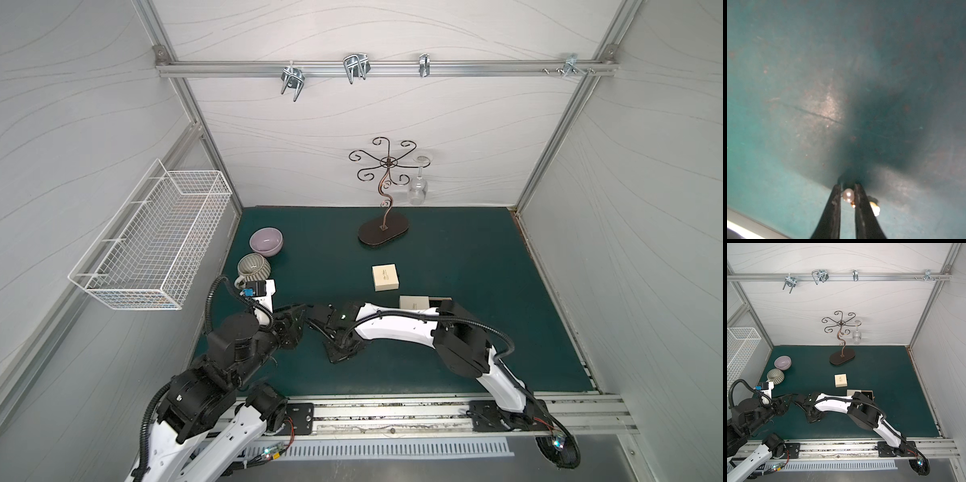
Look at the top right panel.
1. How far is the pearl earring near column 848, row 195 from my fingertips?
Close to 4 millimetres.
